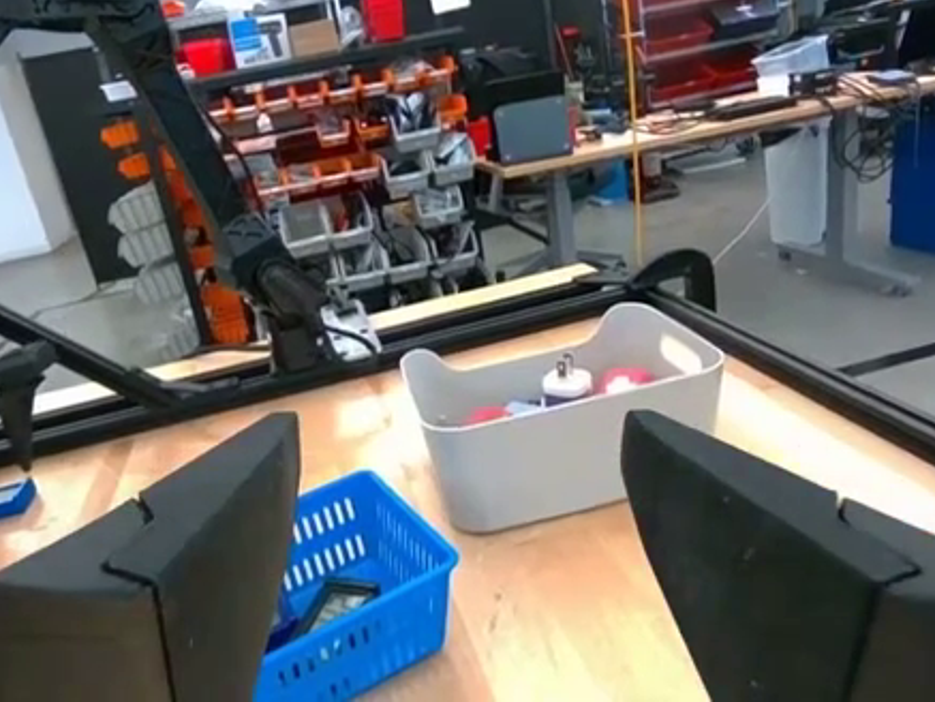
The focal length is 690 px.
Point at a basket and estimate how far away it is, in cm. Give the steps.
Pixel: (525, 467)
Edges: (429, 446), (720, 382)
Apparent size = sqrt((720 - 429)^2 + (446 - 382)^2) = 298 px
Physical size ≈ 18.0 cm
Depth = focal length * physical size / apparent size = 690 * 18.0 / 298 = 41.7 cm
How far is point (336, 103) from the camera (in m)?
2.197
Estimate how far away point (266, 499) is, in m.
0.085
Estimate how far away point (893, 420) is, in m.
0.442
